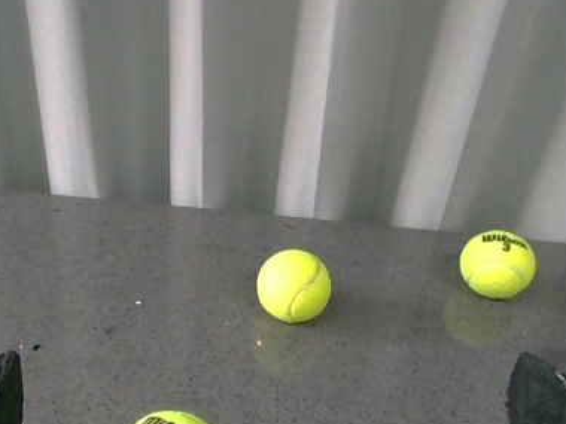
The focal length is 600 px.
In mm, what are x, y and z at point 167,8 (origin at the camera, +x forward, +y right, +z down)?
(615, -119, -209)

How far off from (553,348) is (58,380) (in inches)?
17.04

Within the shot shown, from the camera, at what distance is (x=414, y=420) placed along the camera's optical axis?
45.6 cm

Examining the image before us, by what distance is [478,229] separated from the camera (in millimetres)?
746

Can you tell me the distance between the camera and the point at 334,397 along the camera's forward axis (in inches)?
18.29

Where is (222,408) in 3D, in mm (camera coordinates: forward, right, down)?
(438, -45, 148)

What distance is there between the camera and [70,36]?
24.31 inches

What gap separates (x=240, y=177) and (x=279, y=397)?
31.8 cm

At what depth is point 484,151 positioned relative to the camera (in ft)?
2.28

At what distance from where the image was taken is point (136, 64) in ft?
2.12

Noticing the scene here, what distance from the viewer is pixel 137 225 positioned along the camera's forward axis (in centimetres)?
67.6

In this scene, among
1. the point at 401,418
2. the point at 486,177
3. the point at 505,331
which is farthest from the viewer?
the point at 486,177

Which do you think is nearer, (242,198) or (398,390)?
(398,390)

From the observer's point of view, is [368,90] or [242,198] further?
[242,198]

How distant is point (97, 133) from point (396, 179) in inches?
13.83

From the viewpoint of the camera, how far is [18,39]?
24.98 inches

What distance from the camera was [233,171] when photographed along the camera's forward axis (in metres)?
0.70

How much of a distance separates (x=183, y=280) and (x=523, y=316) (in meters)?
0.33

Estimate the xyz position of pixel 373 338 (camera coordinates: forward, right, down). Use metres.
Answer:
(0.540, 0.080, 0.114)

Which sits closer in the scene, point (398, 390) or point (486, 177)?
point (398, 390)

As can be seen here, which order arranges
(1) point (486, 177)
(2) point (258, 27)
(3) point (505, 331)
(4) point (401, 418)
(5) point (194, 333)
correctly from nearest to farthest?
(4) point (401, 418) → (5) point (194, 333) → (3) point (505, 331) → (2) point (258, 27) → (1) point (486, 177)

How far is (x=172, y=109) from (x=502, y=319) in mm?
404

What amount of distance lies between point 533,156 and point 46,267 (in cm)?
54.2
